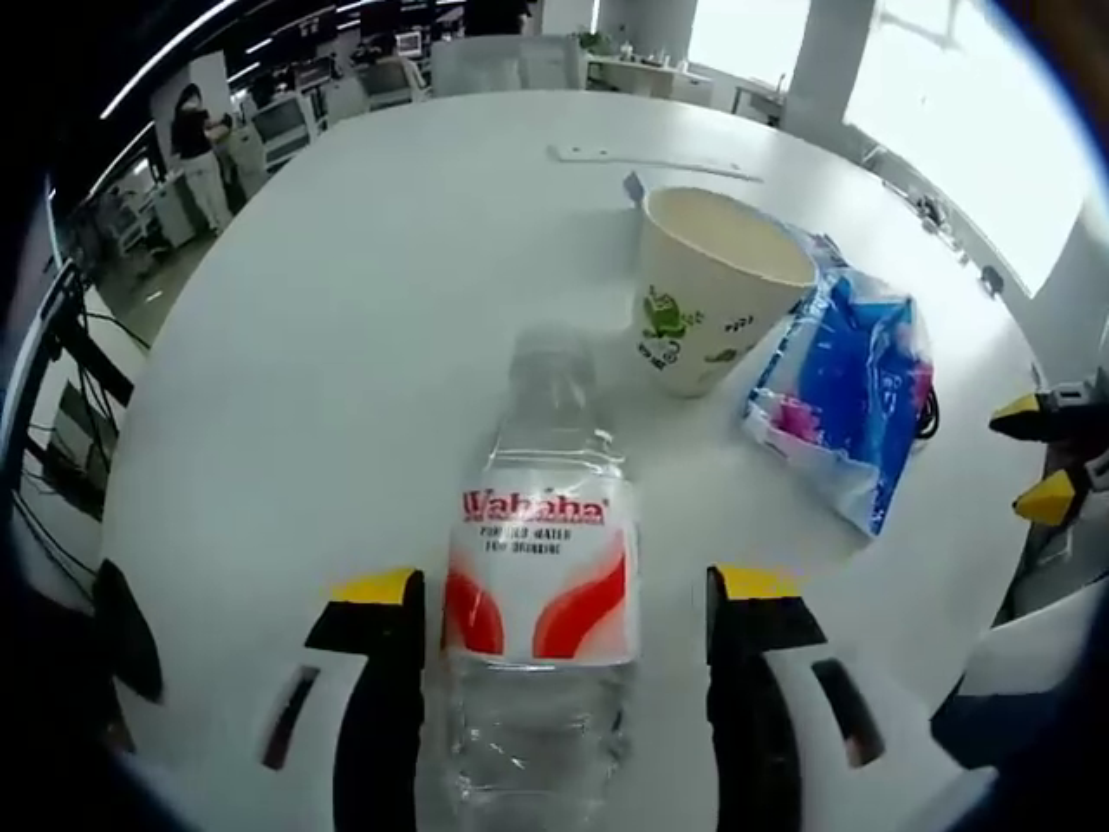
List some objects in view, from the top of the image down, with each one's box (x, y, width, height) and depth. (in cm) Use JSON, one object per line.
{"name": "white ruler", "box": [551, 146, 213, 38], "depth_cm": 34.1}
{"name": "white paper cup", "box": [632, 187, 184, 210], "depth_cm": 10.6}
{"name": "blue plastic packet", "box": [743, 260, 189, 276], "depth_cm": 14.8}

